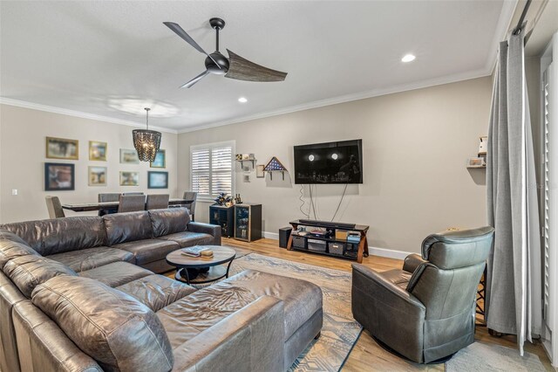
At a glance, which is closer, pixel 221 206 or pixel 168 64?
pixel 168 64

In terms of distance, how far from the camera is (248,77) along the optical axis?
2.89 m

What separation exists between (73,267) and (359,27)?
377 cm

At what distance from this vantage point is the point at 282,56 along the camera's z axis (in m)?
3.24

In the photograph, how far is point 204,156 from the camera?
7113mm

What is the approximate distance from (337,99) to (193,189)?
4.77 m

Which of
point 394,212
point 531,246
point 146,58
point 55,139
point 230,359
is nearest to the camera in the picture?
point 230,359

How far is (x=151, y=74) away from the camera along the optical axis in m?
3.79

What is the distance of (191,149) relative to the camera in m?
7.42

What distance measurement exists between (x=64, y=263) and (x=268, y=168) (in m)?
3.75

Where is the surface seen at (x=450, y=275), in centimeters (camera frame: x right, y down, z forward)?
(114, 60, 171)

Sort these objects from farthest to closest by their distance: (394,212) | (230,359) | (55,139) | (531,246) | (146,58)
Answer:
(55,139) → (394,212) → (146,58) → (531,246) → (230,359)

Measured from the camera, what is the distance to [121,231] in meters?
3.55

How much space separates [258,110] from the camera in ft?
18.6

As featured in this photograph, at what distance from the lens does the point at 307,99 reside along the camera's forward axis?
4.91 meters

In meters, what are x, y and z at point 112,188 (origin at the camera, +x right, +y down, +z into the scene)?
(-4.16, 0.05, 6.39)

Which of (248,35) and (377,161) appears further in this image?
(377,161)

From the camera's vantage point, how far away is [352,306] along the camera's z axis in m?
2.31

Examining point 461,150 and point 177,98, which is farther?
point 177,98

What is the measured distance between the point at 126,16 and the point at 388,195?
13.9 ft

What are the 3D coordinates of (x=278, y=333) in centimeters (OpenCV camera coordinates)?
(0, 83, 144)

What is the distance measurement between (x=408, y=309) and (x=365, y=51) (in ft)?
9.26

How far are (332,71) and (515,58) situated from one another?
210cm
